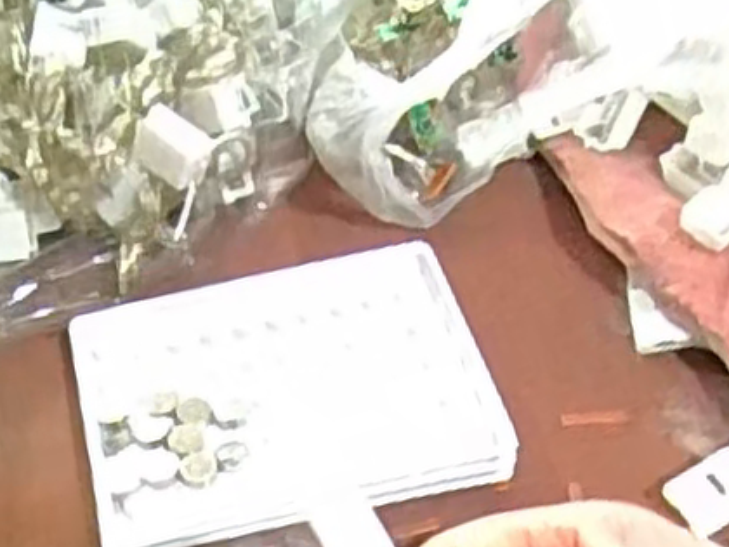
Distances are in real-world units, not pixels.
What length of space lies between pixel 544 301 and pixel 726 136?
8.4 centimetres

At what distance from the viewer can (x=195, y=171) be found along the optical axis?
41.0 cm

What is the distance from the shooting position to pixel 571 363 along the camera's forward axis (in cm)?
40.8

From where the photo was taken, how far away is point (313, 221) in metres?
0.459

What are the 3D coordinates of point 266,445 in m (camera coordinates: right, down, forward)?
(-0.031, 0.054, 0.364)

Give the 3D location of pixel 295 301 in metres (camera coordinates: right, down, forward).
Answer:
(-0.024, 0.010, 0.410)

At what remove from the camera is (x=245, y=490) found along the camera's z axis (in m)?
0.353

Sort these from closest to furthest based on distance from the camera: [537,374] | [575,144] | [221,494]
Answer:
[221,494], [537,374], [575,144]

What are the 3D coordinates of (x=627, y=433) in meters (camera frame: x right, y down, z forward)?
(0.087, 0.053, 0.390)

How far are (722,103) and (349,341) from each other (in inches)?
6.25

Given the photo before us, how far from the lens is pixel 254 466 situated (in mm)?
358

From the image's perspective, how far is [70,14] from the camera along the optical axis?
1.389 feet

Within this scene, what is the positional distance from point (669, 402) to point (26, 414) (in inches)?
8.61

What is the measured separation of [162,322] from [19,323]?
0.178 ft

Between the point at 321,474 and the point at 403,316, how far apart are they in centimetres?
7.0

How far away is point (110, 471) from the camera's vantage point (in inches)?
14.00

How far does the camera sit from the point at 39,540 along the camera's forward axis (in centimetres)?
36.1

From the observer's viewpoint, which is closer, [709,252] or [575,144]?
[709,252]

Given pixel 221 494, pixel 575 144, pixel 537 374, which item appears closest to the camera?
pixel 221 494

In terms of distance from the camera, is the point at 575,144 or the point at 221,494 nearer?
the point at 221,494

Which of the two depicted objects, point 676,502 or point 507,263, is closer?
point 676,502

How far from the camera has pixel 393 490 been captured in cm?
36.1

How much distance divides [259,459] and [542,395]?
102 millimetres
